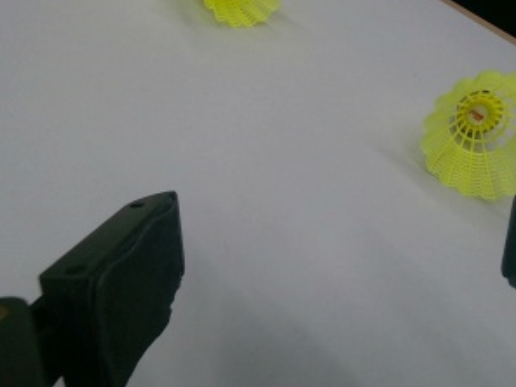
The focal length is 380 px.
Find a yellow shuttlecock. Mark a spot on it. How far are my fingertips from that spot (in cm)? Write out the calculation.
Where the fingertips would meet: at (339, 206), depth ≈ 11.2 cm
Yellow shuttlecock: at (494, 128), depth ≈ 22.8 cm
Forward = object depth − fingertip depth = 22.8 − 11.2 = 11.6 cm
Right of the fingertips ≈ 10.3 cm
Down from the fingertips ≈ -4.1 cm
Total distance = √(forward² + right² + down²) = √(11.6² + 10.3² + (-4.1)²) = 16.0 cm
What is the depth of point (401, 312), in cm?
14.6
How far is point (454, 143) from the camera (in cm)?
22.3
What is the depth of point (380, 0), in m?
0.369
